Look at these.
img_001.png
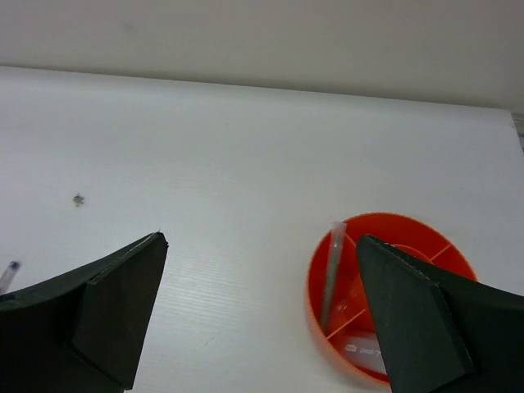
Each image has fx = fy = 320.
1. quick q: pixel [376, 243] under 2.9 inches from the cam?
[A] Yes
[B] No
B
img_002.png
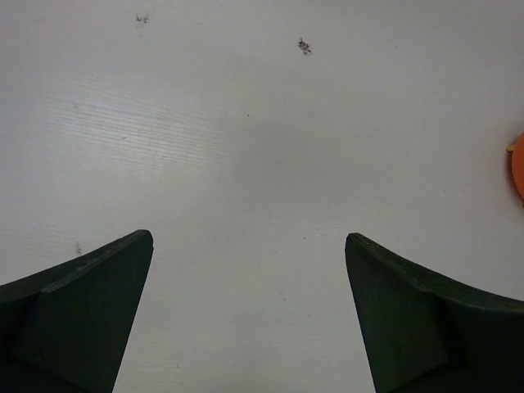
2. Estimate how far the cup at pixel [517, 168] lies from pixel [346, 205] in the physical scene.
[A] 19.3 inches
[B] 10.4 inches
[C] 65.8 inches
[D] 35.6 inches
B
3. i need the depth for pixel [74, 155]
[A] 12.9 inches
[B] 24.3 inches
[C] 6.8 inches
A
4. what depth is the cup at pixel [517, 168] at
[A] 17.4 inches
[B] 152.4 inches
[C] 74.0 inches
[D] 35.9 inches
A
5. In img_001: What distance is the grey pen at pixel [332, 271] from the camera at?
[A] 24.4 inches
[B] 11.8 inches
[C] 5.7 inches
B
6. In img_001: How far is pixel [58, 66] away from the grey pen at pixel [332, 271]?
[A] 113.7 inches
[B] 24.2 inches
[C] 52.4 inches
B
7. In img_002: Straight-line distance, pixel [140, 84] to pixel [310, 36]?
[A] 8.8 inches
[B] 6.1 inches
A
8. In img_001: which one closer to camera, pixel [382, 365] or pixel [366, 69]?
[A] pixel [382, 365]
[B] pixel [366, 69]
A
